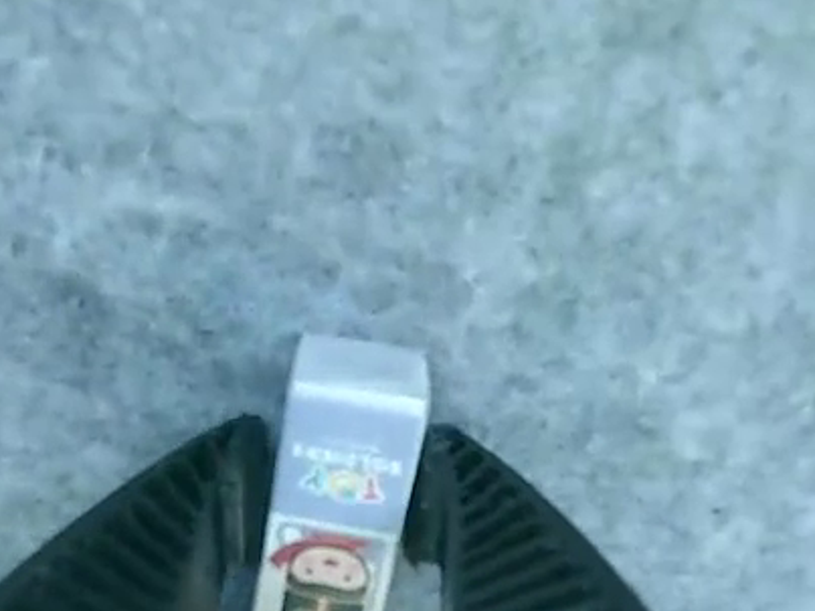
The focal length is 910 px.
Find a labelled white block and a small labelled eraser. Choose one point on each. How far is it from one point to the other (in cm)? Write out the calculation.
Labelled white block: at (346, 397), depth ~ 9.8 cm
Small labelled eraser: at (328, 599), depth ~ 10.7 cm
Difference in the image plane ~ 2.5 cm
Depth difference = 10.7 - 9.8 = 0.9 cm
Distance = sqrt(difference in the image plane**2 + depth difference**2) = sqrt(2.5**2 + 0.9**2) = 2.7 cm
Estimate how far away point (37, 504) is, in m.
0.124
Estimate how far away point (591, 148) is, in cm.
10.5
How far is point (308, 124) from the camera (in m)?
0.105
